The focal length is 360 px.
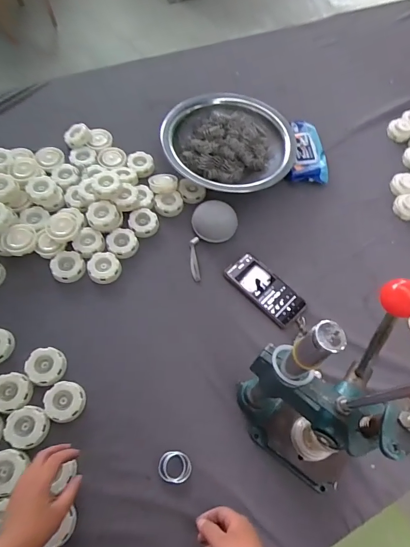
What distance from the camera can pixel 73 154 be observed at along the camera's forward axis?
3.438 ft

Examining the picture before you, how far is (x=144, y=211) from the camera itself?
89.2cm

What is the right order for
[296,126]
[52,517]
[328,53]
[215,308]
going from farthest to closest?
1. [328,53]
2. [296,126]
3. [215,308]
4. [52,517]

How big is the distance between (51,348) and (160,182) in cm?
47.6

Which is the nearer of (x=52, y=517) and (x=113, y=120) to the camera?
(x=52, y=517)

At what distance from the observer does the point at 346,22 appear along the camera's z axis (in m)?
1.31

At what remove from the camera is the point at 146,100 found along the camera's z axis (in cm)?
113.4

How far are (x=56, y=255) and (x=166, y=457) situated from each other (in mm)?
547

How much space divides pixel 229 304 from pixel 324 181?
429mm

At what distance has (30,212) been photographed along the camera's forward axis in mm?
996

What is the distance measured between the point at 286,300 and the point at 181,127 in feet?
1.88

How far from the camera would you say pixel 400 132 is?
1.05 metres

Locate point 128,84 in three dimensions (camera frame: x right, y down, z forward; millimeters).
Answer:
(-237, -585, 1114)

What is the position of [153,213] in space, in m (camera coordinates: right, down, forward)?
(-0.127, -0.150, 0.898)

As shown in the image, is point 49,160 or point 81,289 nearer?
point 81,289

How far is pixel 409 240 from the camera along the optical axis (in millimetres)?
871

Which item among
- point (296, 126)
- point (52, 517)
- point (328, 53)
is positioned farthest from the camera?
point (328, 53)

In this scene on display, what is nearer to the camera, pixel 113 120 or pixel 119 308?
pixel 119 308

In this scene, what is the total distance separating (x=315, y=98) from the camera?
127.7cm

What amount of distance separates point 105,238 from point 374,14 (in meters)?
1.28

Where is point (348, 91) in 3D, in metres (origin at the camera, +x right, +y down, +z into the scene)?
(0.504, -0.641, 1.269)

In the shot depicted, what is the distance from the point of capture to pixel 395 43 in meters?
1.25

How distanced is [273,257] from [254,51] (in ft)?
2.97
